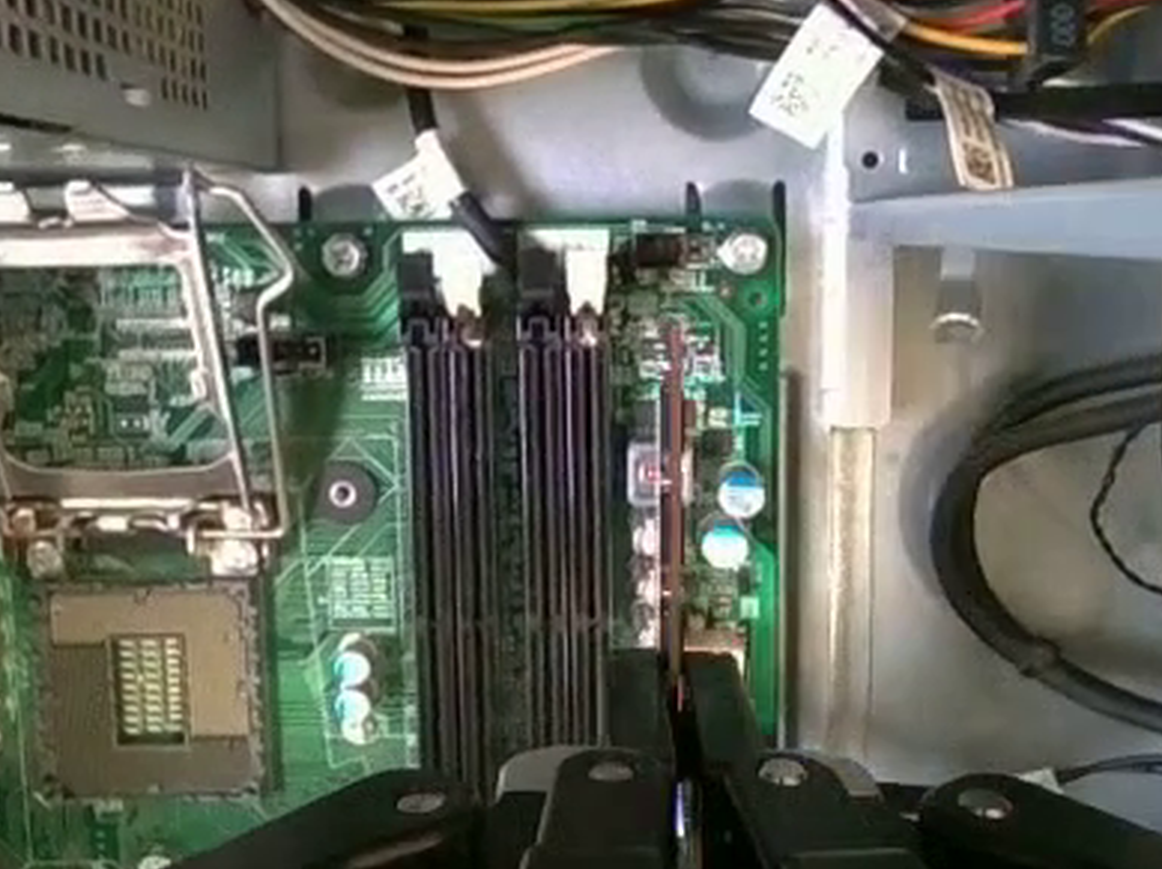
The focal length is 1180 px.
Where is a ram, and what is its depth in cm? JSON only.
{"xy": [670, 503], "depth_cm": 21.0}
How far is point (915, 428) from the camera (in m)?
0.232
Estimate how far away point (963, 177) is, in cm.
17.2
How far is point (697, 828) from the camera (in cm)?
13.1
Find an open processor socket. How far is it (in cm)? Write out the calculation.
Location: (144, 682)
Opposite edges: (45, 692), (257, 687)
Size in pixels = √((257 − 45)² + (692 − 687)²) = 212 px
Physical size ≈ 4.0 cm
Depth = focal length × physical size ÷ size in pixels = 1180 × 4.0 ÷ 212 = 22.3 cm
